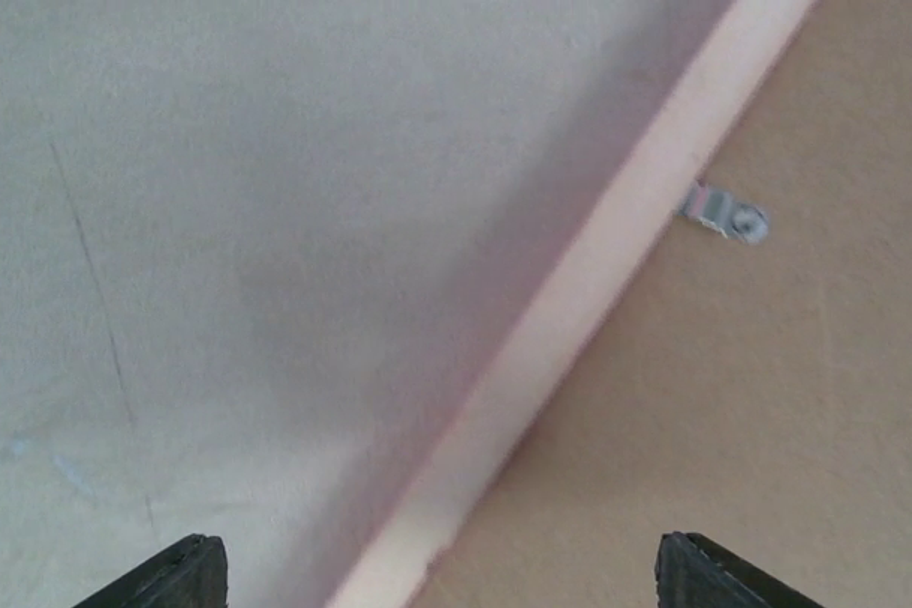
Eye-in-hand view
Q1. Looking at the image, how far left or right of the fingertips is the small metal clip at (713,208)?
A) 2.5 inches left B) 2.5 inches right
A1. B)

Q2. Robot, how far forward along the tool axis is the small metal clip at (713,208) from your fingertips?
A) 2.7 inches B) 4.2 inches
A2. A)

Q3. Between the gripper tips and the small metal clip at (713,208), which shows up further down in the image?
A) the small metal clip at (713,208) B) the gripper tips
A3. B)

